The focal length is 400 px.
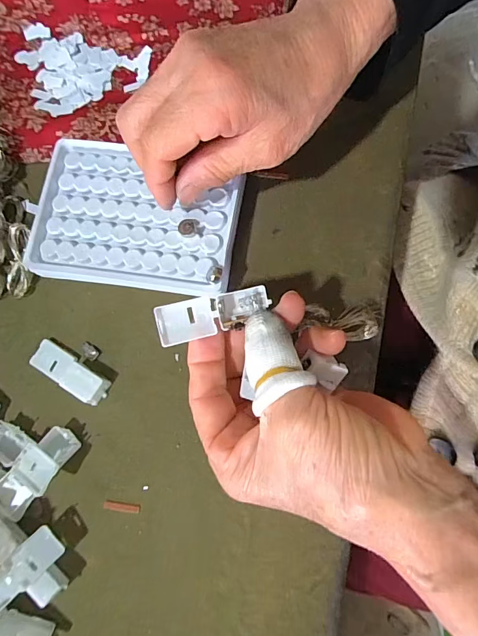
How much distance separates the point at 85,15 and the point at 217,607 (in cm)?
41.9

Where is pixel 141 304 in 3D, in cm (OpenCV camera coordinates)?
(-6.5, -0.9, 26.4)

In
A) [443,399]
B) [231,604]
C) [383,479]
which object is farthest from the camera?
[443,399]

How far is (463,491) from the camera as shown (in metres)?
0.17

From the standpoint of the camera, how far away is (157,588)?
0.735ft

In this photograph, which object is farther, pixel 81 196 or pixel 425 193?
pixel 425 193

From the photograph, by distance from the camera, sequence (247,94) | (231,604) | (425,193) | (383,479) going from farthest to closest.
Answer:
(425,193)
(231,604)
(247,94)
(383,479)

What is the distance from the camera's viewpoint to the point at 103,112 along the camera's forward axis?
0.29 metres

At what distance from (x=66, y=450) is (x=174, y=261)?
5.25 inches

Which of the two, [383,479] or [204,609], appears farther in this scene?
[204,609]

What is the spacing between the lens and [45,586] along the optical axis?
0.704 feet

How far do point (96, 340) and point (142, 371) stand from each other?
0.127ft

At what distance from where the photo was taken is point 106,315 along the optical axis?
26.6cm

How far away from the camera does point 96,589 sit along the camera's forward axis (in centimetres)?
22.8

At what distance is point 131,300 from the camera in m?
0.27

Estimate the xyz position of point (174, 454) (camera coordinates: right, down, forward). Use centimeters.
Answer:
(-3.9, 8.3, 24.1)

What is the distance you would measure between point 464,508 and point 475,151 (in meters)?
0.95

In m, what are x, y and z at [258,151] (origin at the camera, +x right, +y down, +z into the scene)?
(0.010, -0.084, 0.200)

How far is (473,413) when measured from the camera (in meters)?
0.24

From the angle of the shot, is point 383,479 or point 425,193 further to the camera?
point 425,193

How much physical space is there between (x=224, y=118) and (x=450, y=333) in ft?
0.64

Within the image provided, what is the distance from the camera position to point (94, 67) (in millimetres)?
300

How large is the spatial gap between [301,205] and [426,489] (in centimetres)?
18.6
